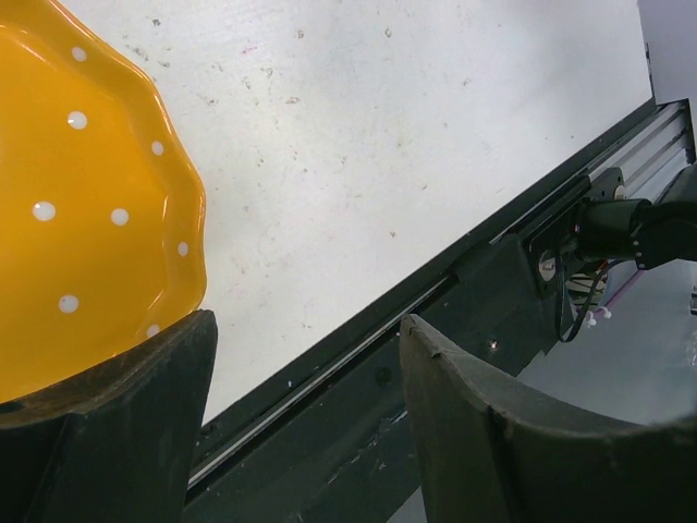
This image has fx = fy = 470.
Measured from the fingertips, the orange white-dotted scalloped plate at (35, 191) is 131mm away.
